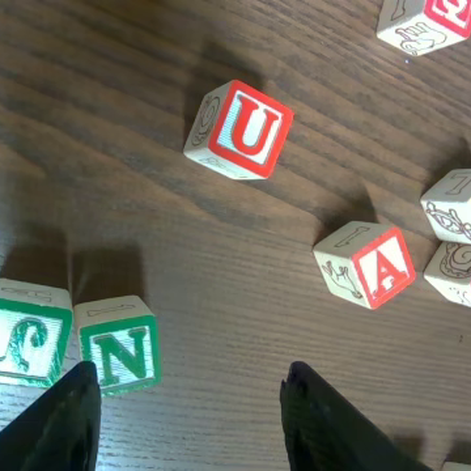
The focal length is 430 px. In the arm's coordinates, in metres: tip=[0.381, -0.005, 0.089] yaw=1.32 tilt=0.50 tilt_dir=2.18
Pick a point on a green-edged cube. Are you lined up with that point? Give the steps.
Green-edged cube: at (115, 321)
Spot straight below the gripper: (119, 305)
Error right in the picture ≈ -0.003 m
Error up in the picture ≈ -0.005 m
Picture right, in the arm's axes = (cos(yaw), sin(yaw)) = (cos(1.32), sin(1.32)) = (0.248, 0.969)
Picture up, in the arm's axes = (-sin(yaw), cos(yaw)) = (-0.969, 0.248)
Move = error right × picture right + error up × picture up = -0.003 × (0.248, 0.969) + (-0.005) × (-0.969, 0.248) = (0.004, -0.004) m
New position = tip + move = (0.381, -0.005) + (0.004, -0.004) = (0.385, -0.009) m
Distance to move = √(0.004² + (-0.004)²) = 0.006 m
Lined up (within 0.02 m)? 0.006 < 0.02, so yes
